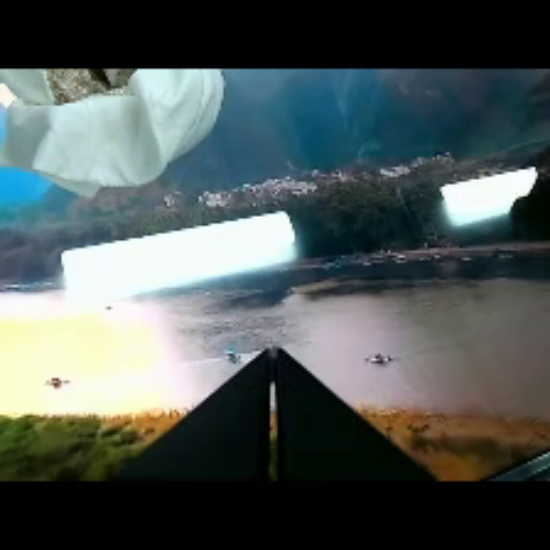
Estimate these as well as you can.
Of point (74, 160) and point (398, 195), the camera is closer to point (74, 160).
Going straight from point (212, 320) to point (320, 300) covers 11.2 cm.
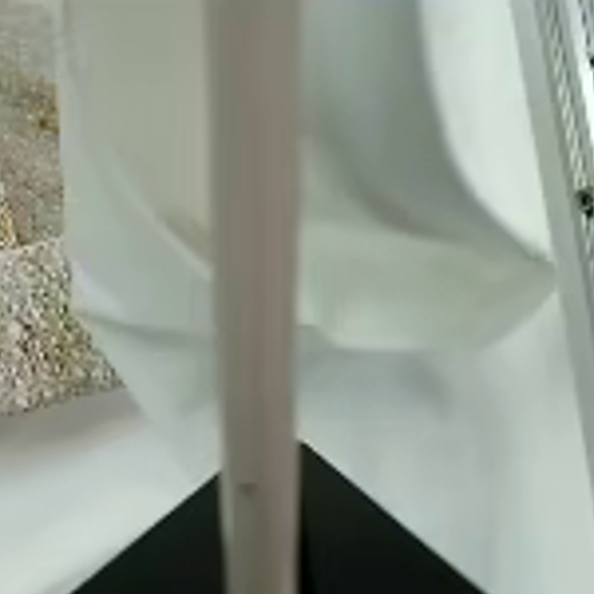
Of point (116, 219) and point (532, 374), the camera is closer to point (116, 219).
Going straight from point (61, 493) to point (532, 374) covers 17.6 cm.
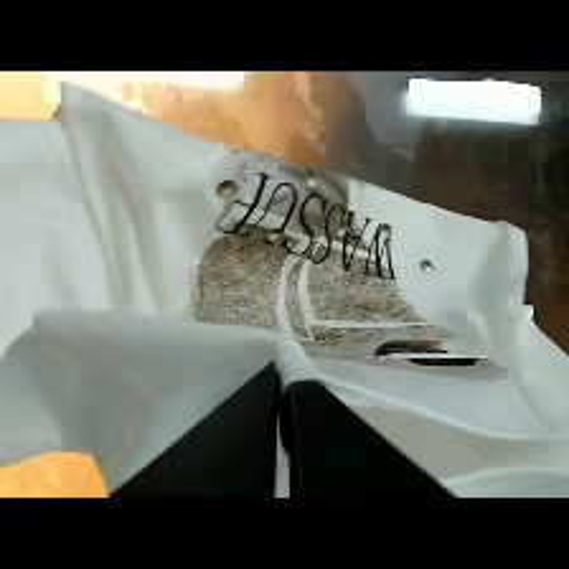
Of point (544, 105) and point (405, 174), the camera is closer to point (405, 174).
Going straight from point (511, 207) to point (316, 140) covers 26.7 cm.
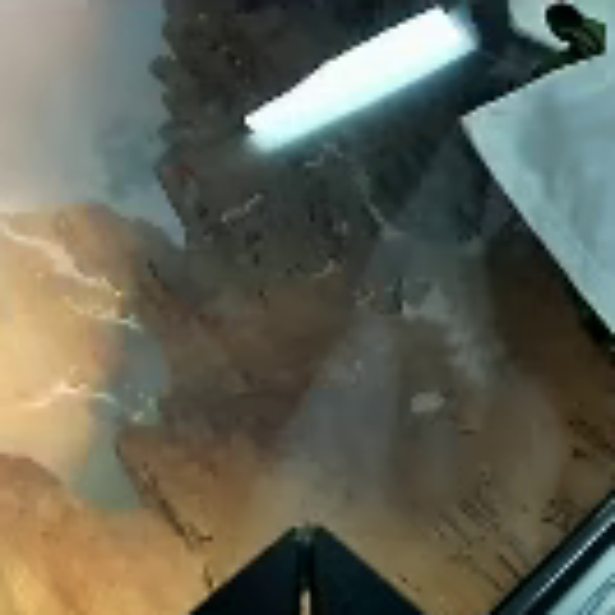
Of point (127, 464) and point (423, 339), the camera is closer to point (127, 464).
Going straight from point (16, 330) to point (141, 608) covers 16.5 cm.
